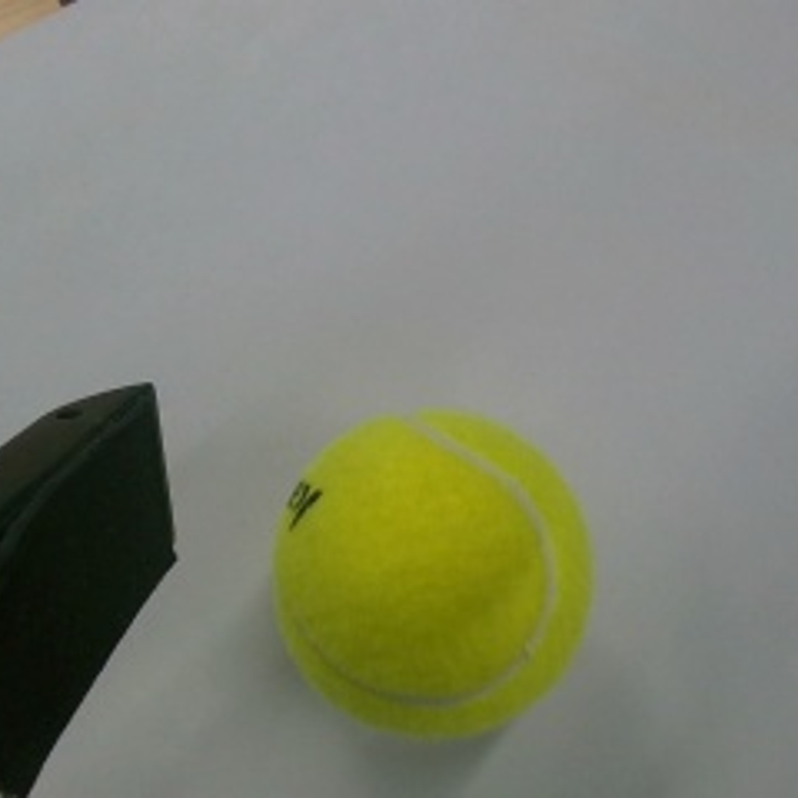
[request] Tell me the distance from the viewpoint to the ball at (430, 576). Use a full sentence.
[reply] The ball at (430, 576) sits 12.0 cm from the camera.
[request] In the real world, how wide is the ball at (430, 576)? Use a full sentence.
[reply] To grasp the ball at (430, 576), the gripper must open about 6.0 cm.
